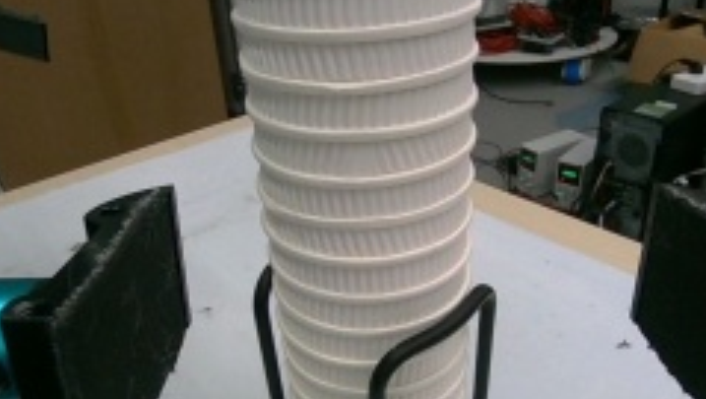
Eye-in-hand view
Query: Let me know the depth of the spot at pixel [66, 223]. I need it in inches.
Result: It's 23.9 inches away.
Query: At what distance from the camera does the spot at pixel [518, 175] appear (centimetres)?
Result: I'd estimate 199.1 centimetres.
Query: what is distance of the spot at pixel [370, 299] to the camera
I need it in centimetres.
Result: The spot at pixel [370, 299] sits about 21.5 centimetres away.
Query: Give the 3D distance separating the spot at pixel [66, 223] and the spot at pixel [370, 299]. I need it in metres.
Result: That's roughly 0.479 metres.
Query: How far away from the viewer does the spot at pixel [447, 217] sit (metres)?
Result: Roughly 0.215 metres.
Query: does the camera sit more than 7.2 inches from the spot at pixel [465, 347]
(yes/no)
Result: yes
